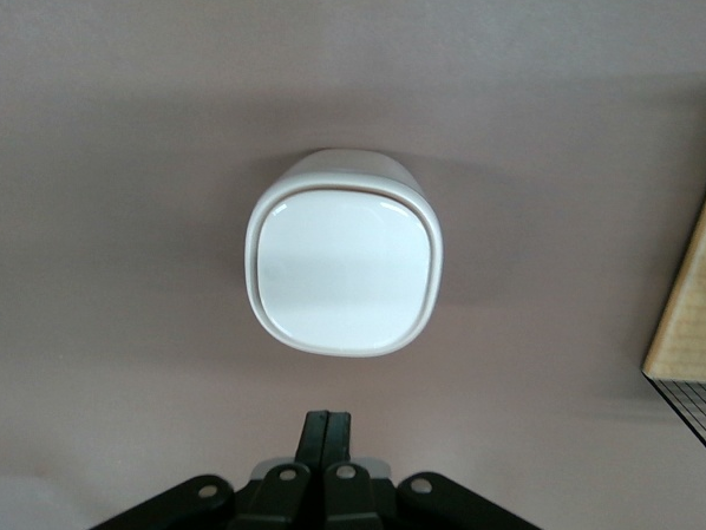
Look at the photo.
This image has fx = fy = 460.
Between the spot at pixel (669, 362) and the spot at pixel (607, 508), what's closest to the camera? spot at pixel (669, 362)
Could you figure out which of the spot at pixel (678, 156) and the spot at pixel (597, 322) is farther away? spot at pixel (597, 322)
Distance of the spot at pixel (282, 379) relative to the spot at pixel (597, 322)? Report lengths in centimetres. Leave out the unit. 34.2
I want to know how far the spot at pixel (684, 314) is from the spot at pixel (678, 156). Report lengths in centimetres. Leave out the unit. 15.4
